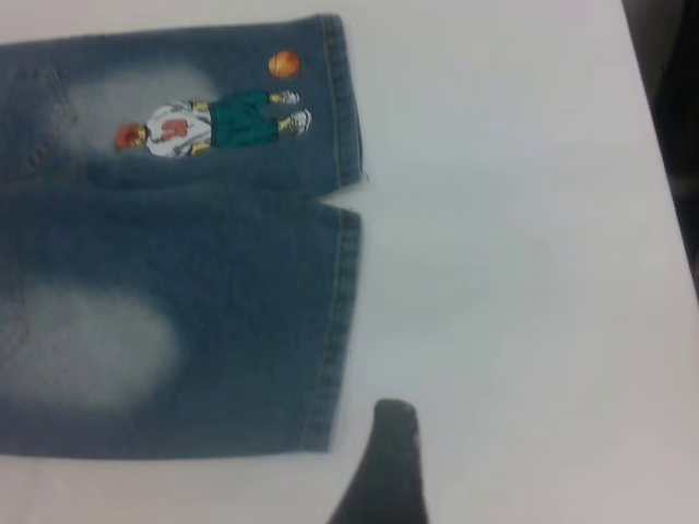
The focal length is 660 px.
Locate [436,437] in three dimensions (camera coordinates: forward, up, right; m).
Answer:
(0.107, -0.027, 0.015)

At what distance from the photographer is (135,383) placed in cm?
48.0

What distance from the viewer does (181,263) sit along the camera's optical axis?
519 mm

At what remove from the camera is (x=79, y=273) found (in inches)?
20.67

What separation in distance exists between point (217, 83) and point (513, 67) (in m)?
0.261

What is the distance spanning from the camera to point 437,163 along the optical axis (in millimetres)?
539

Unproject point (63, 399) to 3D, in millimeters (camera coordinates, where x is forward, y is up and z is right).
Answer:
(482, -95, -201)

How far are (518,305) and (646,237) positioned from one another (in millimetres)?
108

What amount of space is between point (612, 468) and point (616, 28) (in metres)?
0.374

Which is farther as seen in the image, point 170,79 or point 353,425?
point 170,79

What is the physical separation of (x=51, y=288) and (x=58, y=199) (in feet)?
0.257

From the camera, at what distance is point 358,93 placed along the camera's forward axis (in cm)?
58.1

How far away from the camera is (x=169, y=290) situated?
509 mm

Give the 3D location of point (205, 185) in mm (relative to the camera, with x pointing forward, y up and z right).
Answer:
(542, 68, -112)

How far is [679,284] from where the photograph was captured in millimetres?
470

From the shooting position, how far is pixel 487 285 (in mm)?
486

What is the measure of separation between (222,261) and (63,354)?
0.440ft

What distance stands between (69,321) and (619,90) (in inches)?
18.68

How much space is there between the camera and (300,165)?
54.9 centimetres

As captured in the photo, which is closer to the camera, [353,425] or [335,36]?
[353,425]
